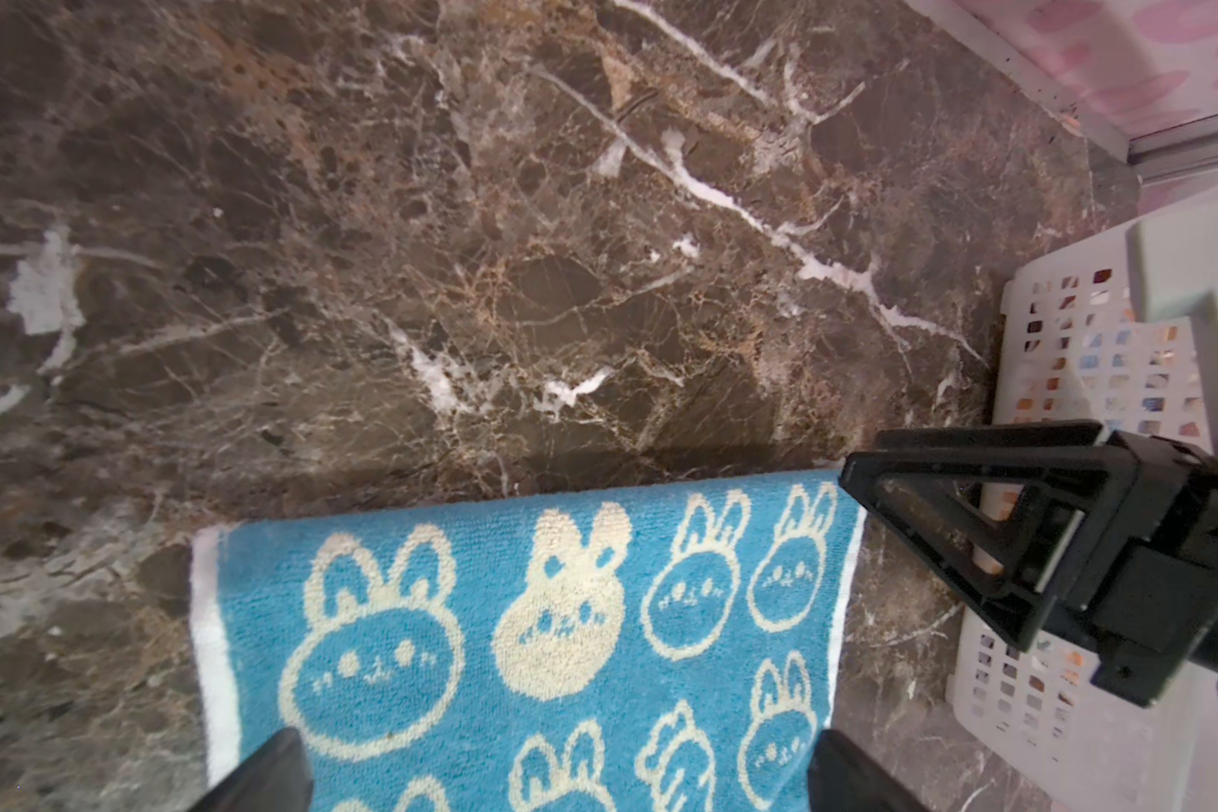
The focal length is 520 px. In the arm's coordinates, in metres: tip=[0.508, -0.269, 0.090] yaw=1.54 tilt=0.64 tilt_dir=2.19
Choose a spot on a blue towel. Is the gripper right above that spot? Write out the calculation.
Blue towel: pixel (549, 673)
Going straight down, the gripper lands at: (426, 625)
Error right in the image ≈ 0.043 m
Error up in the image ≈ -0.026 m
Image right, in the arm's axes = (cos(yaw), sin(yaw)) = (cos(1.54), sin(1.54)) = (0.031, 1.000)
Image up, in the arm's axes = (-sin(yaw), cos(yaw)) = (-1.000, 0.031)
Move = error right × image right + error up × image up = 0.043 × (0.031, 1.000) + (-0.026) × (-1.000, 0.031) = (0.027, 0.042) m
Target = tip + move = (0.508, -0.269) + (0.027, 0.042) = (0.535, -0.227) m
Length of the move = √(0.027² + 0.042²) = 0.050 m
Lined up (within 0.02 m)? 0.050 ≥ 0.02, so no
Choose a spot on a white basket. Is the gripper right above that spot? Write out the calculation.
White basket: pixel (1115, 757)
Going straight down, the gripper lands at: (426, 625)
Error right in the image ≈ 0.323 m
Error up in the image ≈ -0.102 m
Image right, in the arm's axes = (cos(yaw), sin(yaw)) = (cos(1.54), sin(1.54)) = (0.031, 1.000)
Image up, in the arm's axes = (-sin(yaw), cos(yaw)) = (-1.000, 0.031)
Move = error right × image right + error up × image up = 0.323 × (0.031, 1.000) + (-0.102) × (-1.000, 0.031) = (0.112, 0.320) m
Target = tip + move = (0.508, -0.269) + (0.112, 0.320) = (0.620, 0.051) m
Length of the move = √(0.112² + 0.320²) = 0.339 m
Lined up (within 0.02 m)? 0.339 ≥ 0.02, so no
